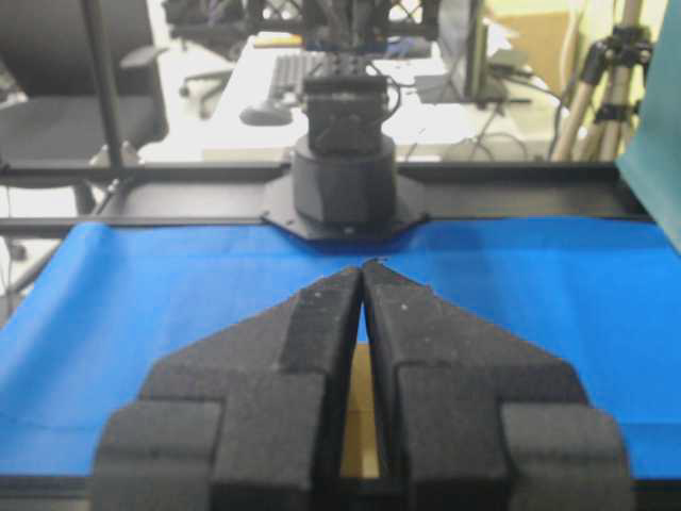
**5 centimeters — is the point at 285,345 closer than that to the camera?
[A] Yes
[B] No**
B

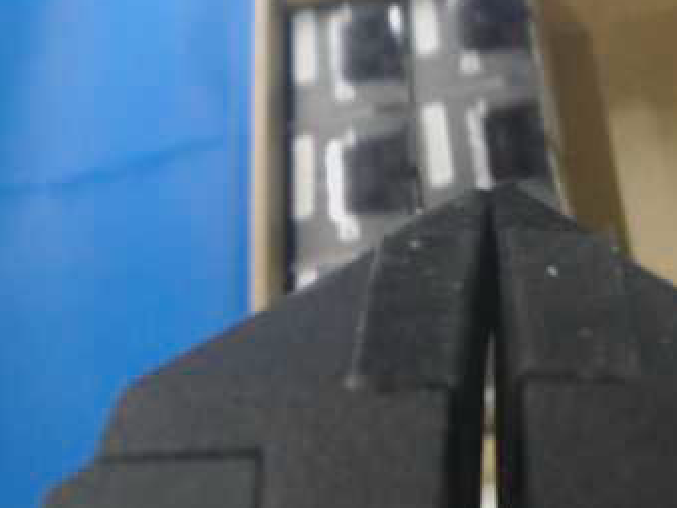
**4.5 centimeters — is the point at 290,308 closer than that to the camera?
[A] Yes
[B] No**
B

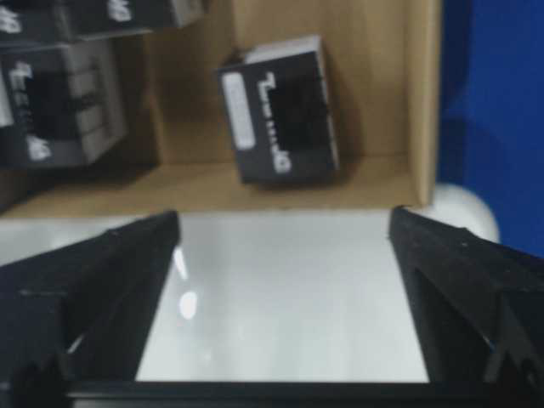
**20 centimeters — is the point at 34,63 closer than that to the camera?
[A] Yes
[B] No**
B

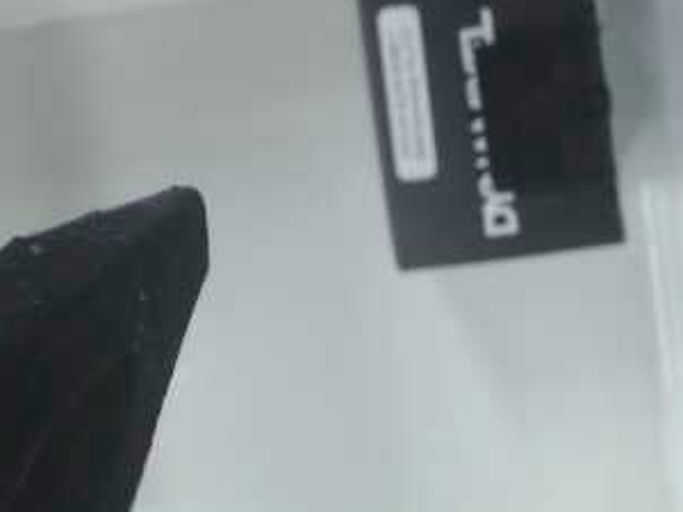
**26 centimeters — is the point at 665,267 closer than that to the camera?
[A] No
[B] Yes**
A

